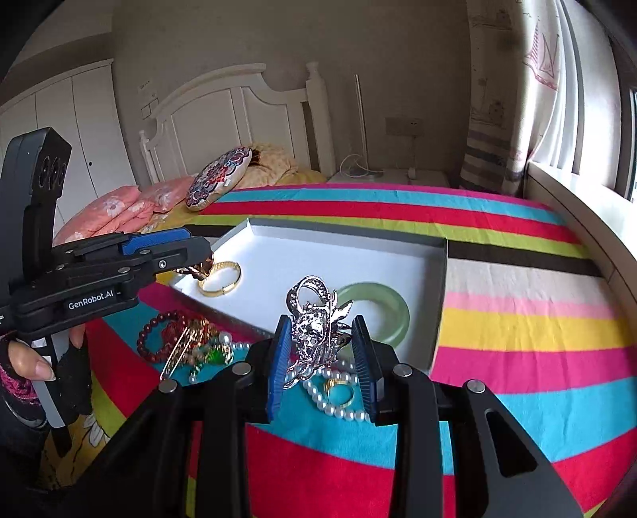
The distance from the camera to the point at [432, 155] exceeds that to the point at [143, 416] by 0.92 m.
A straight line from the point at [333, 267] to the point at [361, 350] would be 0.20 m long.
For the point at [361, 350] versus the point at [401, 182], closer to the camera is the point at [361, 350].
The point at [333, 267] lies at roughly 0.29 m from the camera.
